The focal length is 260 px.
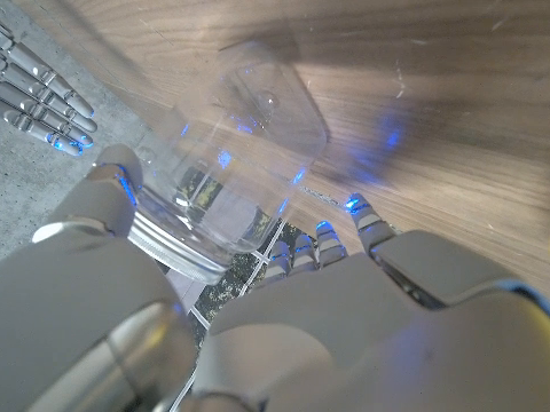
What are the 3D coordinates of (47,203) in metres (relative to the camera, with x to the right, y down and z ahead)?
(-0.620, -0.006, 0.728)

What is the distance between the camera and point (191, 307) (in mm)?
666

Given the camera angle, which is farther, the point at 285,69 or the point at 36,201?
the point at 36,201

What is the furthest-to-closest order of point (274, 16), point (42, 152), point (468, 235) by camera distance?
1. point (42, 152)
2. point (468, 235)
3. point (274, 16)

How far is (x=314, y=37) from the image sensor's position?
0.126 metres

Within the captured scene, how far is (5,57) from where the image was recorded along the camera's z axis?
0.903ft

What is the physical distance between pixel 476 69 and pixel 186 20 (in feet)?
0.605

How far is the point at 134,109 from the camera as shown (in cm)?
71.6

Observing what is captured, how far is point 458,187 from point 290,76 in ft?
0.380

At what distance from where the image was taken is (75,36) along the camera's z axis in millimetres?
449

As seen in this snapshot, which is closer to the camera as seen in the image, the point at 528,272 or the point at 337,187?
the point at 528,272

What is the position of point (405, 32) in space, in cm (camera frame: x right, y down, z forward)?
(4.9, -6.0, 9.6)

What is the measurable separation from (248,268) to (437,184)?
0.534m

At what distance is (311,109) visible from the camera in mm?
167

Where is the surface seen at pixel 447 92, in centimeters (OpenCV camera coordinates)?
(7.1, -4.3, 10.3)

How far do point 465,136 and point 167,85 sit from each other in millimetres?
345

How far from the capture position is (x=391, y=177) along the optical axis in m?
0.182

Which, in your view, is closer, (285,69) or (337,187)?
(285,69)

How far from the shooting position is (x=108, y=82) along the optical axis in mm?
633

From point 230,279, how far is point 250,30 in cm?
56.8

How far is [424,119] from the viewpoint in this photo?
0.401 ft

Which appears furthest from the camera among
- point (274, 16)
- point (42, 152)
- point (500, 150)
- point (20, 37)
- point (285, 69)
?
point (42, 152)

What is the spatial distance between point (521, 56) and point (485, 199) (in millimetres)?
81
